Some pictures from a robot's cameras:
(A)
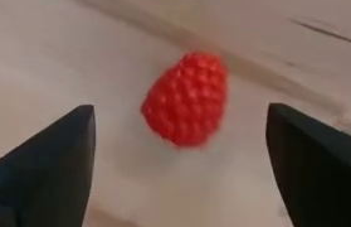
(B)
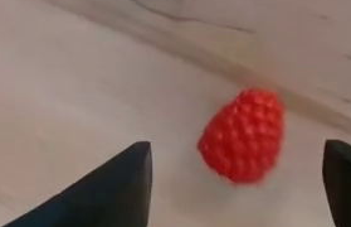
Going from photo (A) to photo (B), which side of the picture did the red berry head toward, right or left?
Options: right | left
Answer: right
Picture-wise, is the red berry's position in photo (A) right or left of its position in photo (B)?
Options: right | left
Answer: left
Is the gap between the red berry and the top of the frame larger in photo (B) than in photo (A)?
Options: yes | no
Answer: yes
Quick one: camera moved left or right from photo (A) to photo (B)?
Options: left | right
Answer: left
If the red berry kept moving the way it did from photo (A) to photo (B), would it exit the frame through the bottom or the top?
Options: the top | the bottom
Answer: the bottom
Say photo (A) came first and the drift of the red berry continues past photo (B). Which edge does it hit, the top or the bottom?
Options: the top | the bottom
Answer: the bottom
